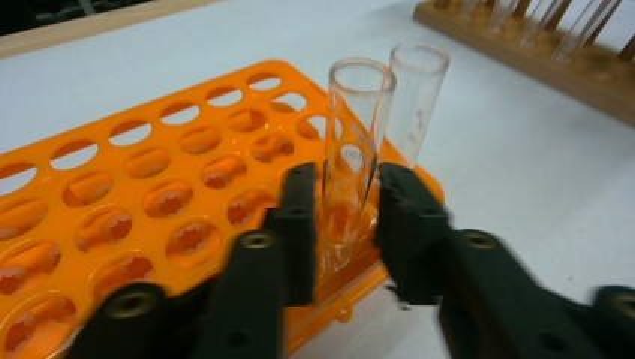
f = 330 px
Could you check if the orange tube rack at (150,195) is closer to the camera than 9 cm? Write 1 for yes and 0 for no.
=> 0
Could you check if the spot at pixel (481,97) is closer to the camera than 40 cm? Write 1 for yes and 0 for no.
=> 1
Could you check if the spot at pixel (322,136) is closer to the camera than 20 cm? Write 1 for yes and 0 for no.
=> 1
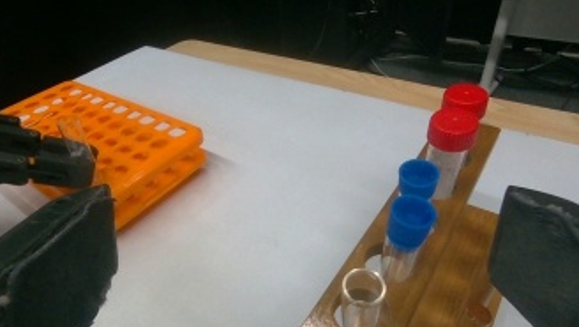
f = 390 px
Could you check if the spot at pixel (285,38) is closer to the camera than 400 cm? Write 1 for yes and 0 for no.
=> 1
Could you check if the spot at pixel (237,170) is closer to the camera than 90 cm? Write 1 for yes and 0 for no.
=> 1
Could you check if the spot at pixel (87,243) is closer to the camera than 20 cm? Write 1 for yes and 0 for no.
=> 1
